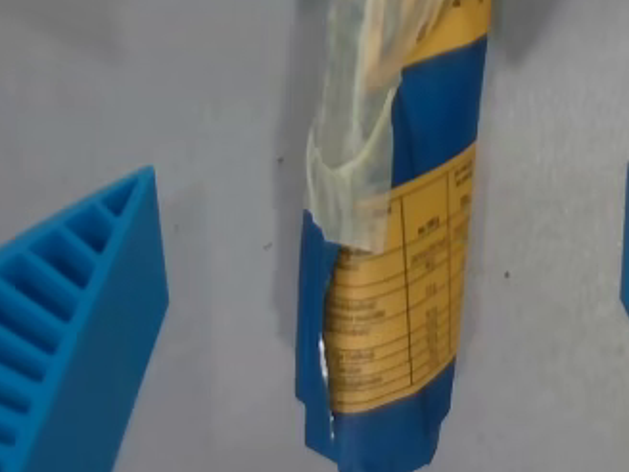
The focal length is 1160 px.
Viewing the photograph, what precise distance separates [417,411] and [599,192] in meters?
0.062

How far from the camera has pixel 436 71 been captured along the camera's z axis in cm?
21.9

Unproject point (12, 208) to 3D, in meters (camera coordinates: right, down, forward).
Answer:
(-0.066, -0.006, 0.262)

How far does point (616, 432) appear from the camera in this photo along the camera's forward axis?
0.914 feet

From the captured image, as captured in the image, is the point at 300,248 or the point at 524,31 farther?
the point at 300,248

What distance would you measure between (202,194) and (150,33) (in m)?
0.037

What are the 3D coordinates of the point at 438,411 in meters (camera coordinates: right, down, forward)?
(0.027, 0.038, 0.253)

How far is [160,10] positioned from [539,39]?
0.079 meters

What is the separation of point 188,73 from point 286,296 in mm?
56

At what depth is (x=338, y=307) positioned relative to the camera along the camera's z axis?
0.747 ft

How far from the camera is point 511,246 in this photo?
0.848ft

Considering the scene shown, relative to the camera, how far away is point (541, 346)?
269mm

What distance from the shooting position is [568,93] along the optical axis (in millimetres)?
242

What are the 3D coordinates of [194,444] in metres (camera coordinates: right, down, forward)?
(-0.029, 0.050, 0.286)

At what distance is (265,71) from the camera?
0.245 metres

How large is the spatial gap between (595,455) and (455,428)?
35mm

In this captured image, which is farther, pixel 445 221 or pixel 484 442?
pixel 484 442

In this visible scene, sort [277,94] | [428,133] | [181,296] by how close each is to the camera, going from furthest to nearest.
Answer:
1. [181,296]
2. [277,94]
3. [428,133]

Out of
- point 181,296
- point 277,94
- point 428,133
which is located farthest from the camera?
point 181,296

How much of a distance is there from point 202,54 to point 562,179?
0.270 ft

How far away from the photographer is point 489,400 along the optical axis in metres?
0.277

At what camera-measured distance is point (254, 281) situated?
266 mm
